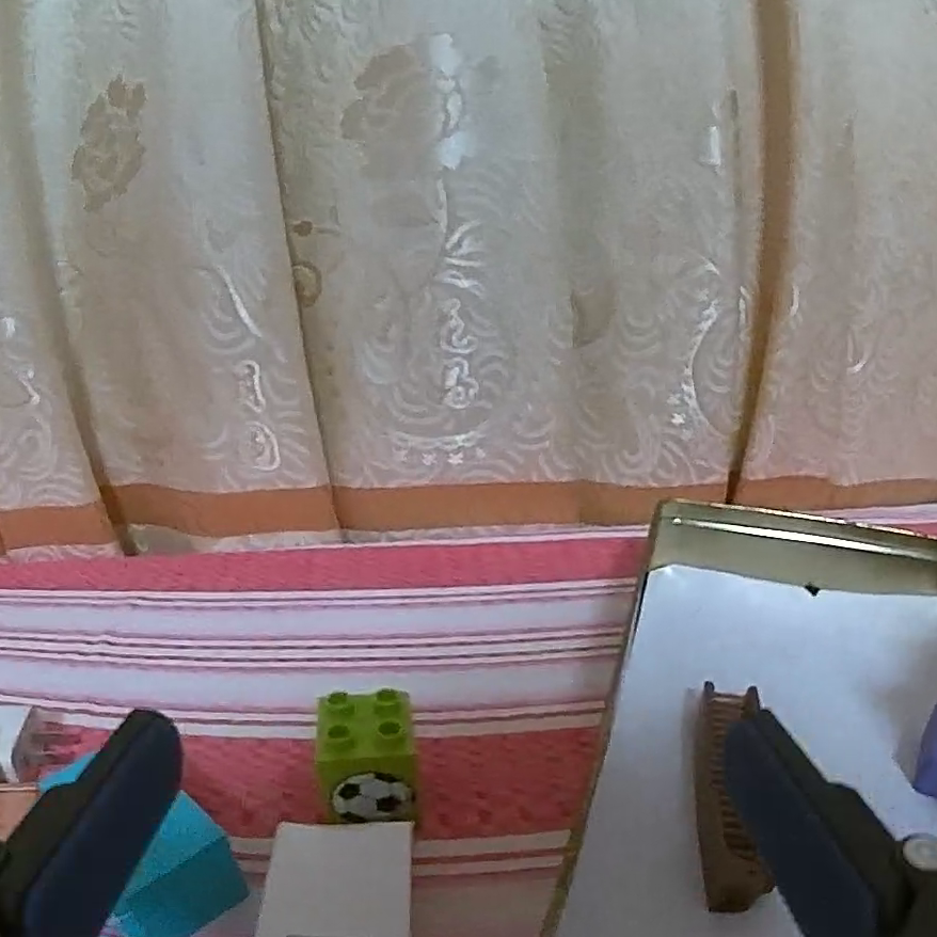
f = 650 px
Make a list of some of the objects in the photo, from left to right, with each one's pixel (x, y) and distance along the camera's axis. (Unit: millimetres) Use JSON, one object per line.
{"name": "green toy block", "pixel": [366, 760], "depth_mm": 190}
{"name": "brown plastic comb", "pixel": [734, 874], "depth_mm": 160}

